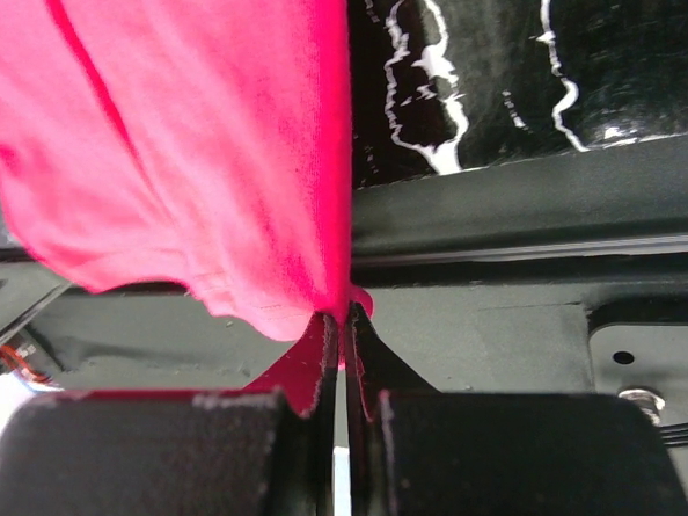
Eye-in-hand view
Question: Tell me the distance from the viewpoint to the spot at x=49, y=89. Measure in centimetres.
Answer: About 19.0 centimetres.

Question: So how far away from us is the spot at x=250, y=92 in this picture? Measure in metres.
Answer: About 0.141 metres.

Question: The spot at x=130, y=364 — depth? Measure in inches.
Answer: The camera is 13.2 inches from the spot at x=130, y=364.

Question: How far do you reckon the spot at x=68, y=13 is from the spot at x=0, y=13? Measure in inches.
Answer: Somewhere around 1.5 inches.

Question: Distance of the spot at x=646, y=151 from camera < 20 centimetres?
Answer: yes

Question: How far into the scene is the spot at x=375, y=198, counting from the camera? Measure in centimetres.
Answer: Roughly 17.2 centimetres from the viewpoint.

